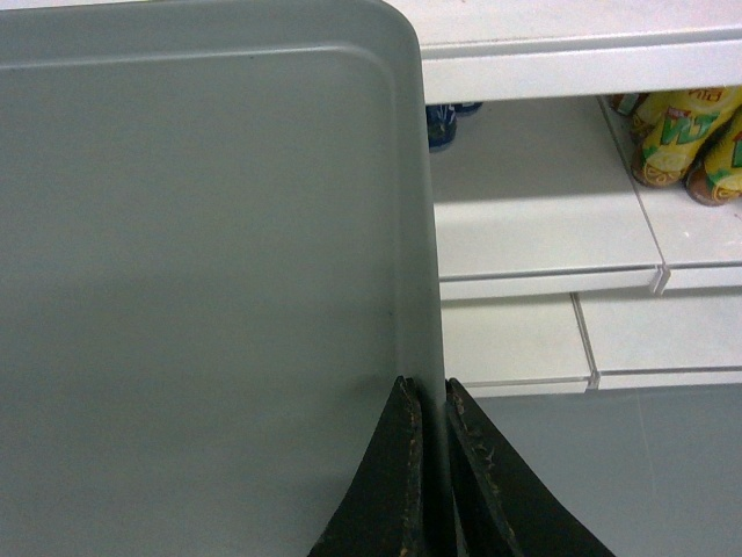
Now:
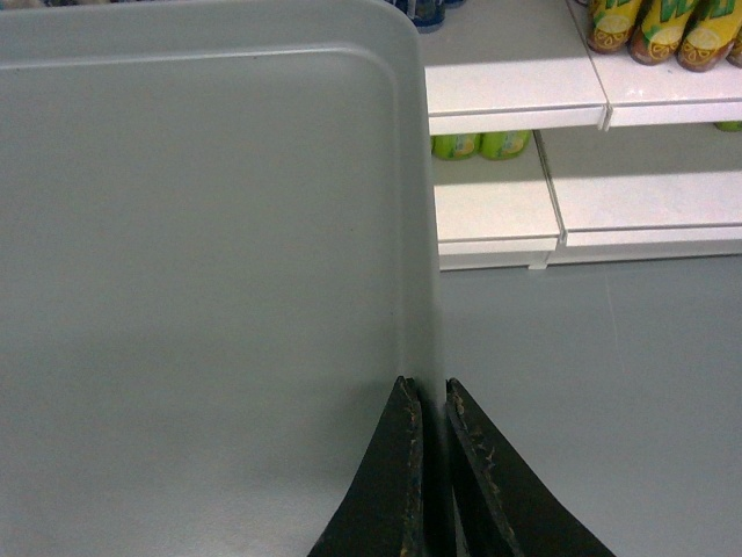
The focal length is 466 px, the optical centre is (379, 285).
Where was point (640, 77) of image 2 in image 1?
[698, 219]
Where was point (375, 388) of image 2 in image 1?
moved
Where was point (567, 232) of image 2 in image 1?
[600, 374]
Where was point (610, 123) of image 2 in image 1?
[666, 286]
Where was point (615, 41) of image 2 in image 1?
[669, 178]
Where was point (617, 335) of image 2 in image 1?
[658, 487]
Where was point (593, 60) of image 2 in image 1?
[640, 196]
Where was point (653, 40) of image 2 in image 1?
[719, 184]
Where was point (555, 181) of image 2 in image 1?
[586, 306]
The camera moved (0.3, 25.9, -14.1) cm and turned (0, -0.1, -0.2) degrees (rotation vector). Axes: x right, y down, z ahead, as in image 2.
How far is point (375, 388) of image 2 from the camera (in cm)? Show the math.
Same point in image 1: it moved, so can't triangulate
Estimated depth ≈ 10.6 cm
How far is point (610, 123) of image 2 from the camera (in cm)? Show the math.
Same point in image 1: (666, 286)
Lens distortion: small
With the camera's turn undone = (666, 286) rotated by (0, 0.1, 0.2) degrees = (667, 287)
Shift in y = 287 - 123 = 164 px
Pixels from centre = 287 - 285 = 2 px
Depth = (focal length * move down - pixels from centre * move ahead) / shift = (466 * 25.9 - 2 * (-14.1)) / 164 = (12069.4 - (-28.2)) / 164 = 12097.6 / 164 = 73.8 cm
